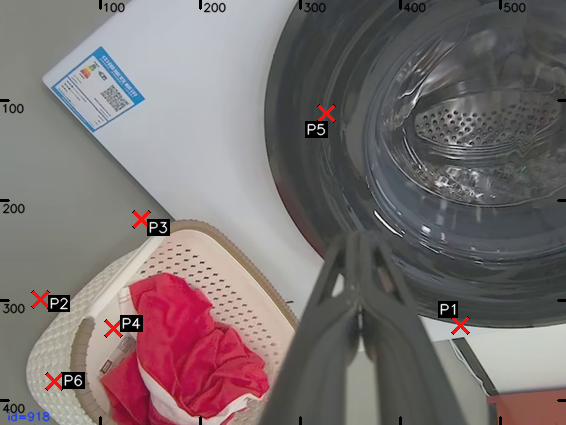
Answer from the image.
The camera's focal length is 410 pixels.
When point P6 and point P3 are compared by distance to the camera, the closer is point P6.
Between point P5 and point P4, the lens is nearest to point P5.
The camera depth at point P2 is 51 cm.
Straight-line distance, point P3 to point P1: 50 cm.
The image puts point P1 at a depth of 58 cm.
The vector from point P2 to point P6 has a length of 11 cm.
